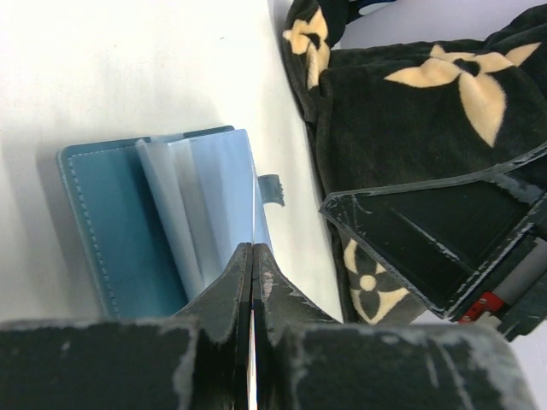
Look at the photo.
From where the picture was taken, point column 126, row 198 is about 15.3 cm away.
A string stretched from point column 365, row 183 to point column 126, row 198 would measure 28.0 cm.
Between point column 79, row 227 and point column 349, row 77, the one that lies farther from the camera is point column 349, row 77.
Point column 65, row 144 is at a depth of 14.4 cm.
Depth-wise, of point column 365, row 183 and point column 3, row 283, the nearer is point column 3, row 283.
